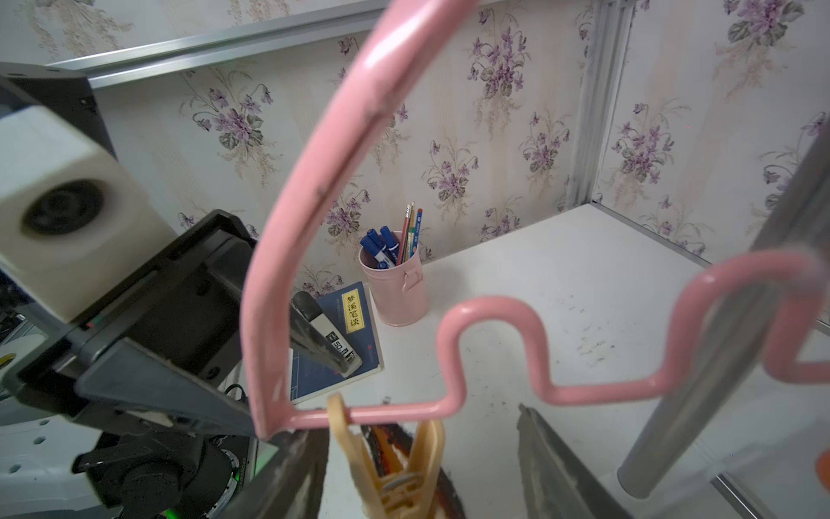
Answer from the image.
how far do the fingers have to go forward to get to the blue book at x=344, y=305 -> 36.9 cm
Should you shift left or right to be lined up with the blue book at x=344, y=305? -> left
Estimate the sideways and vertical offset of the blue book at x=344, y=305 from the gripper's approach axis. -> 13.6 cm to the left, 21.7 cm down
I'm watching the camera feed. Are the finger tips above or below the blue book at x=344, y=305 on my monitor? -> below
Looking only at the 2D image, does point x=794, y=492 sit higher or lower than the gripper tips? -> lower
